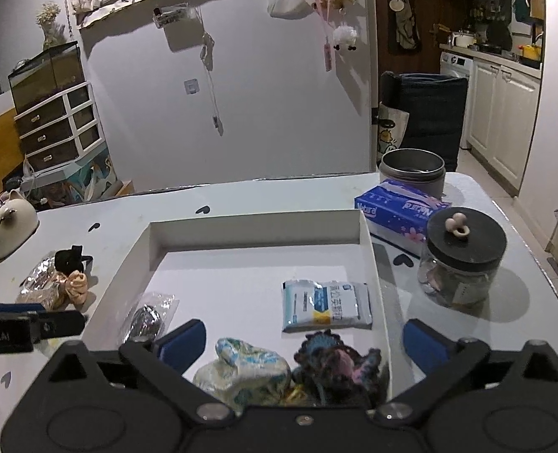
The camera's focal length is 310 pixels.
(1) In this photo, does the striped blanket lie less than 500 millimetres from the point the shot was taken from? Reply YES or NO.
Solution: striped blanket not visible
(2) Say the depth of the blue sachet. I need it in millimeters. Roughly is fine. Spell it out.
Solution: three hundred forty-one millimetres
